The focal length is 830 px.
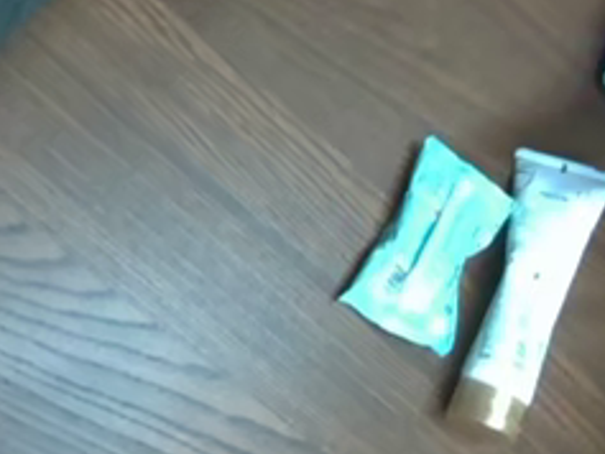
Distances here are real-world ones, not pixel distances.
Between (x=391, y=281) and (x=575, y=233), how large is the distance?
145mm

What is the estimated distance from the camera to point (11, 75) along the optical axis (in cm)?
47.5

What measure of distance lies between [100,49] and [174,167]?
0.083 meters

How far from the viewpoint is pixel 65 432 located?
18.34 inches

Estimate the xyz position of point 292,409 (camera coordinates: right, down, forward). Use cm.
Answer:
(-0.6, 11.1, 51.8)

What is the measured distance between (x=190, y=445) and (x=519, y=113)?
13.35 inches

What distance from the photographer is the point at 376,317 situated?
1.757 feet

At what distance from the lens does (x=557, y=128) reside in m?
0.636

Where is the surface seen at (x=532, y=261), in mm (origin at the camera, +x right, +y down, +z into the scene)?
(156, 23, 558)

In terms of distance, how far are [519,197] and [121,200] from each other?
276 mm

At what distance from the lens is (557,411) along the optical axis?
1.963ft

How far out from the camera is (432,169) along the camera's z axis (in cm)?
55.6

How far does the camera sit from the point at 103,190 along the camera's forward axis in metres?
0.488

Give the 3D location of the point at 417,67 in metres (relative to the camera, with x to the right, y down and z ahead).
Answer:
(0.083, -0.115, 0.589)

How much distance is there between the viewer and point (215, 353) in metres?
0.503

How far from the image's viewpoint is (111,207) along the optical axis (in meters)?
0.489

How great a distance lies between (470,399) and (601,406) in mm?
147

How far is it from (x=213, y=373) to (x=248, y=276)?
0.202 ft
